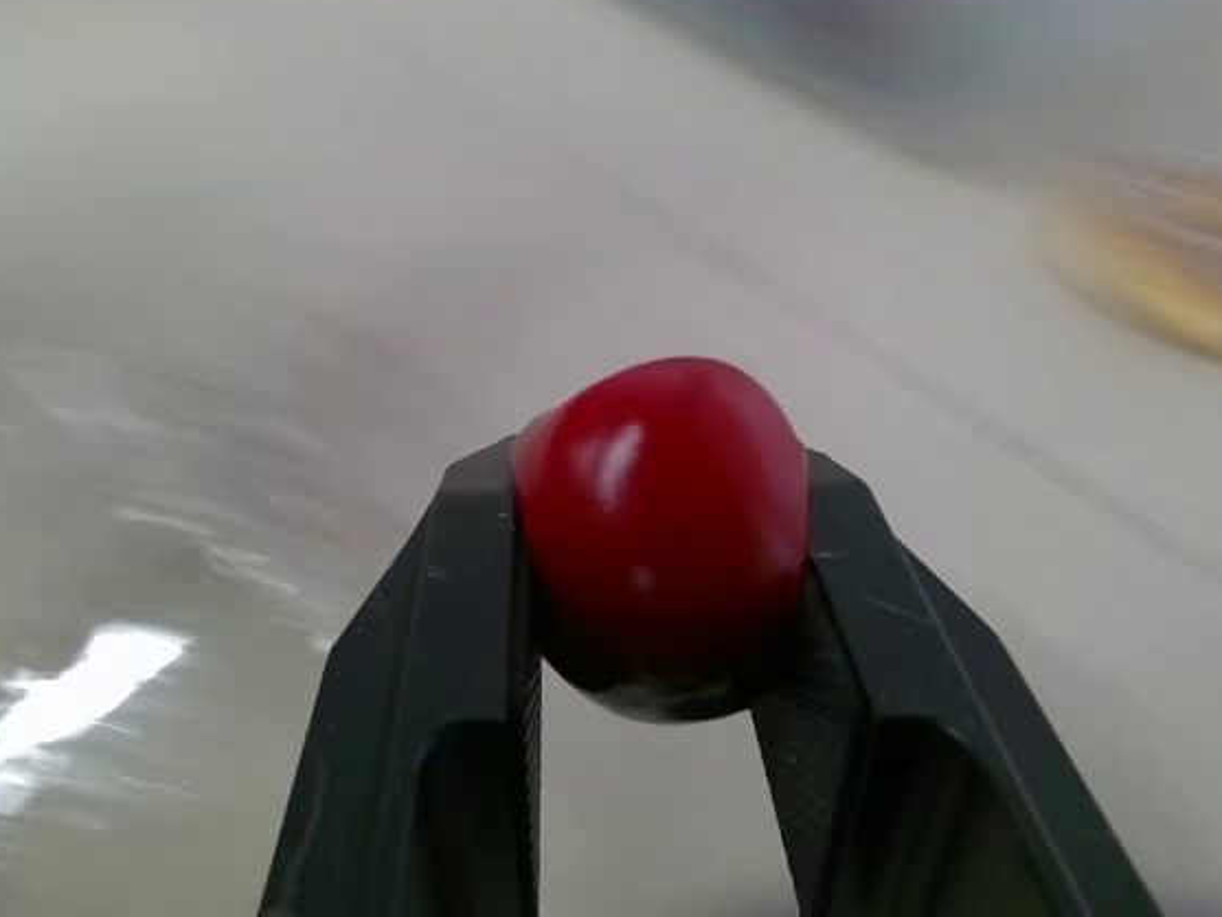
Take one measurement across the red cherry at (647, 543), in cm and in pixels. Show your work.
Physical size: about 2.2 cm
Edge pixels: (535, 560), (806, 521)
Size in pixels = sqrt((806 - 535)^2 + (560 - 521)^2) = 274 px
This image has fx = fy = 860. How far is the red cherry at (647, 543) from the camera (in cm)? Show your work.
Depth = focal length * physical size / size in pixels = 860 * 2.2 / 274 = 6.9 cm
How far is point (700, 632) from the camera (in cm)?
6.7
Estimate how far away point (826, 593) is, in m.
0.07
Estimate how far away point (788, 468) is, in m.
0.07
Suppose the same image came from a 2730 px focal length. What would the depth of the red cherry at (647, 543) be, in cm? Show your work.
Depth = focal length * physical size / size in pixels = 2730 * 2.2 / 274 = 21.9 cm
